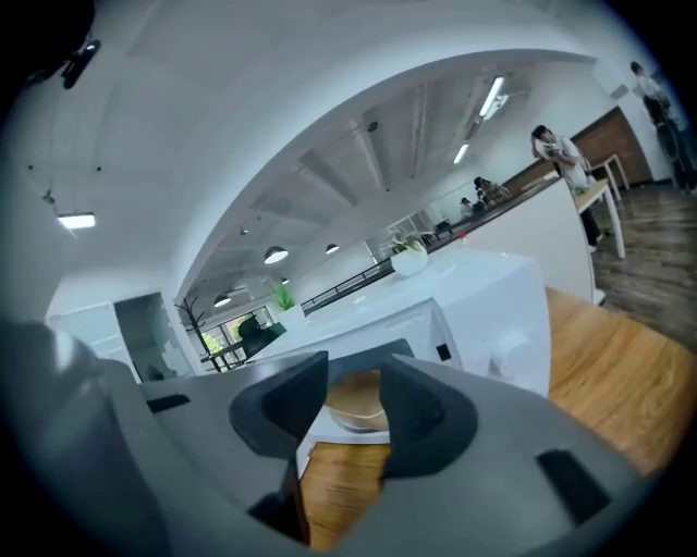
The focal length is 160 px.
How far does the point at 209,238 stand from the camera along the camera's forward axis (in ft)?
4.766

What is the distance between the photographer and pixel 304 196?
4.013 m

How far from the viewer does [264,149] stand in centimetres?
104.6

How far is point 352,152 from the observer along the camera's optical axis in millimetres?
3246

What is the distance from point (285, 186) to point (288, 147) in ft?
8.907

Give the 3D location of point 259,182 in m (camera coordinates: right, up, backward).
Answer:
(-0.790, 0.807, -1.202)

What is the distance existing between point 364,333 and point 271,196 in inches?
162.14

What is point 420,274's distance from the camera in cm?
26.0

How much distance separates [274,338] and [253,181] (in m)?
1.332

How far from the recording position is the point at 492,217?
712 mm

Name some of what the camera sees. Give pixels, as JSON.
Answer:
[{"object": "open microwave", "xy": [479, 311]}, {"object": "container", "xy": [353, 404]}]

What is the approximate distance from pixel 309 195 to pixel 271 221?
126.1 cm

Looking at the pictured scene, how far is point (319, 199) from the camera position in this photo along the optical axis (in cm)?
454.1

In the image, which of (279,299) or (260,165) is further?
(260,165)

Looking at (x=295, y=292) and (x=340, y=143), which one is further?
(x=295, y=292)

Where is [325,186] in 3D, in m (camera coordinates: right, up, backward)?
(-0.686, 2.361, -4.023)

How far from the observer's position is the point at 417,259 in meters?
0.247

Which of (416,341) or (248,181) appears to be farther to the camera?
(248,181)
